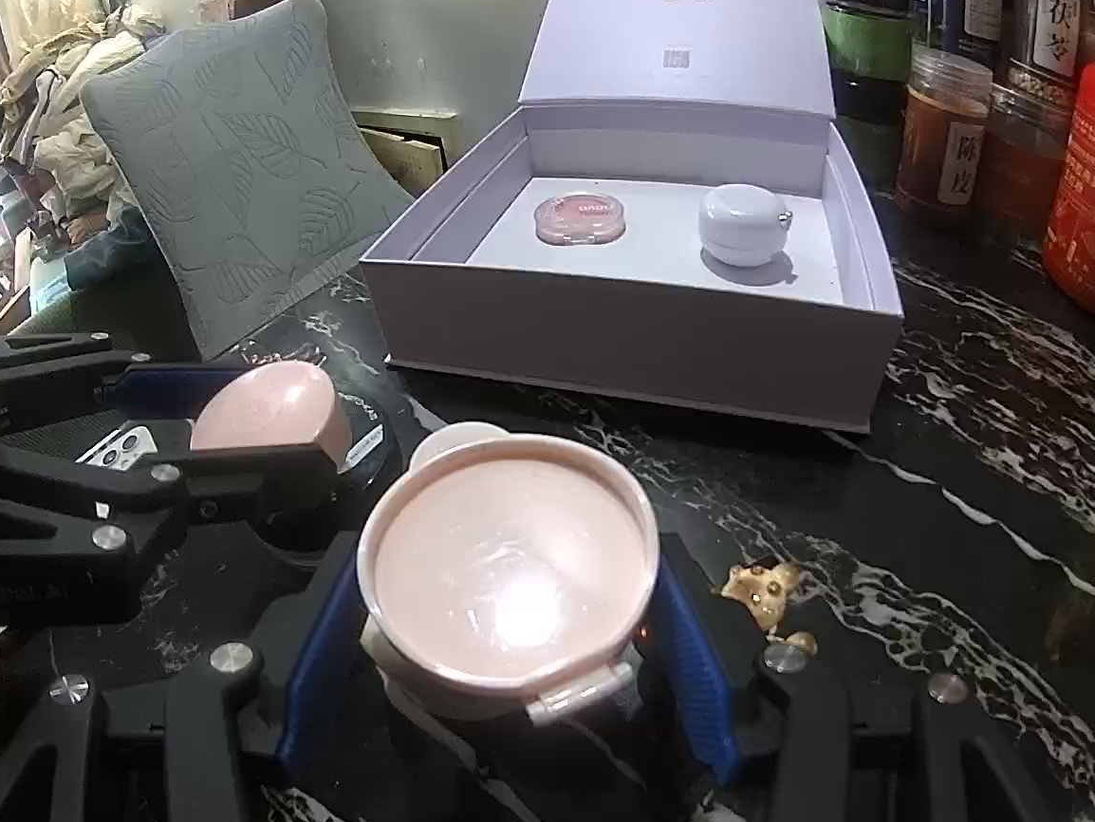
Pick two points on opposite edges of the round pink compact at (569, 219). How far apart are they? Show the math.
Actual span ≈ 5.4 cm
Opposite edges: (535, 221), (623, 216)
Span in pixels = √((623 − 535)² + (221 − 216)²) = 88 px
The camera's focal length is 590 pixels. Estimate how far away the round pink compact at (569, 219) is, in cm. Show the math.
Depth = focal length × actual span ÷ span in pixels = 590 × 5.4 ÷ 88 = 36.2 cm
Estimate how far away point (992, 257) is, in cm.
28.5
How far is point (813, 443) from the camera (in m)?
0.21
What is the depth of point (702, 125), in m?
0.35
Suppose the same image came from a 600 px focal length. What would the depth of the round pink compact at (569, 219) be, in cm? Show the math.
Depth = focal length × actual span ÷ span in pixels = 600 × 5.4 ÷ 88 = 36.8 cm
